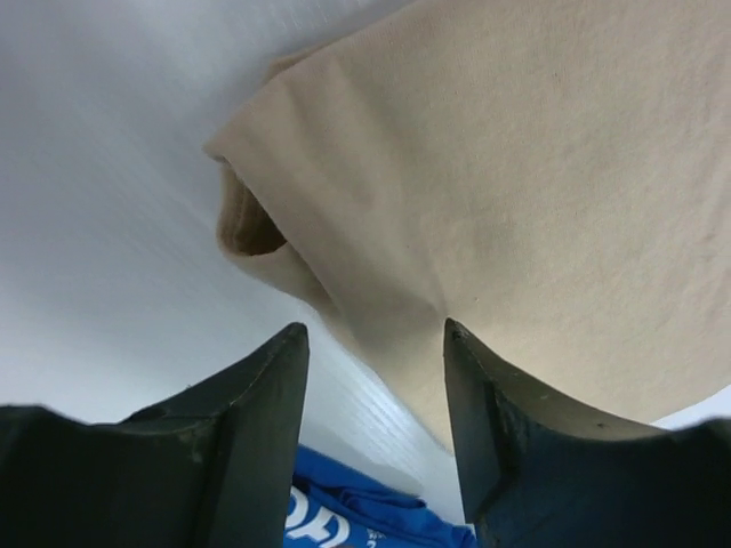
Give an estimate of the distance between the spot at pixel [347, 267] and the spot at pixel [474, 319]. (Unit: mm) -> ~61 millimetres
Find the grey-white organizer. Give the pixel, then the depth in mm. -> not in frame
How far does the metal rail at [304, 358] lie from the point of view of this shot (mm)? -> not in the image
